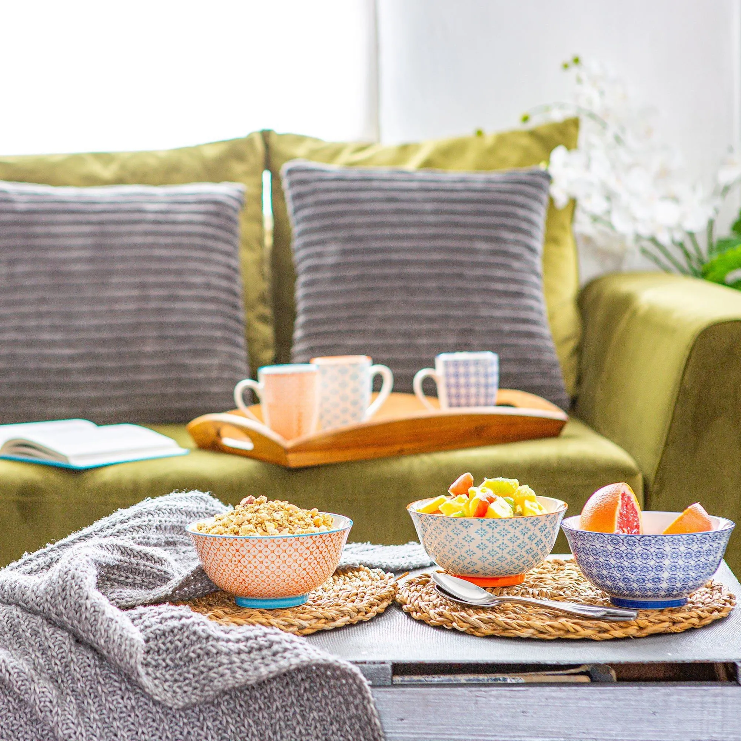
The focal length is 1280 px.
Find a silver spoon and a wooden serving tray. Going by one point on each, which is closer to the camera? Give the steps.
Silver spoon: at (491, 600), depth ~ 117.6 cm
Wooden serving tray: at (386, 429), depth ~ 174.2 cm
Depths: 117.6 < 174.2
Closer to the camera: silver spoon
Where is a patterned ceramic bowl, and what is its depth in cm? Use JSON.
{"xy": [648, 561], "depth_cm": 115.4}
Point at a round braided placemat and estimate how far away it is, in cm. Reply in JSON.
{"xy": [556, 623], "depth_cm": 113.1}
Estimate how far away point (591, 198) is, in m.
2.342
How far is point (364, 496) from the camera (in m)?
1.717
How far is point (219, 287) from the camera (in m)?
2.129
